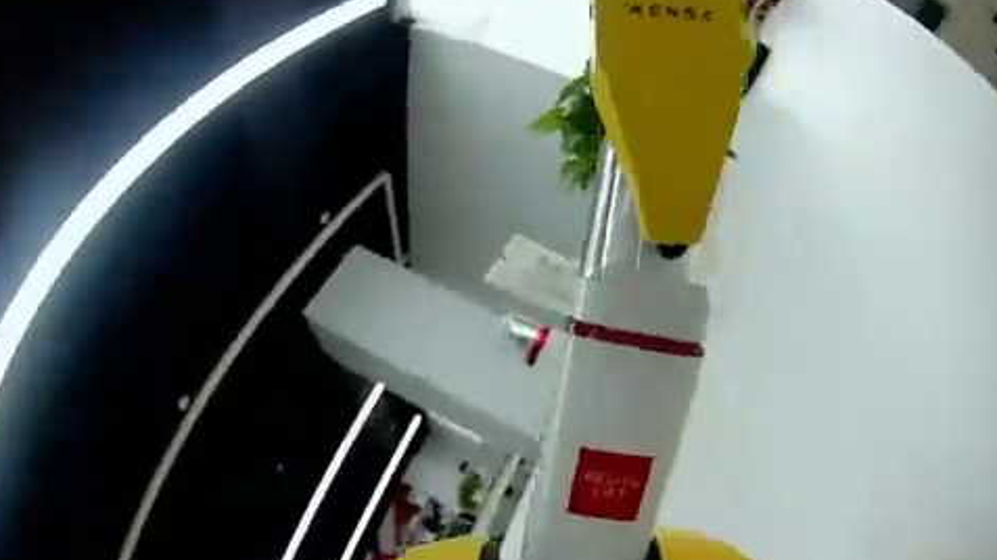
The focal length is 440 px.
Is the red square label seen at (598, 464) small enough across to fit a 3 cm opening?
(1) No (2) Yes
2

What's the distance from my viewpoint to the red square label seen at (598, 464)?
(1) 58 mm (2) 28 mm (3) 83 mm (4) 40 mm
3

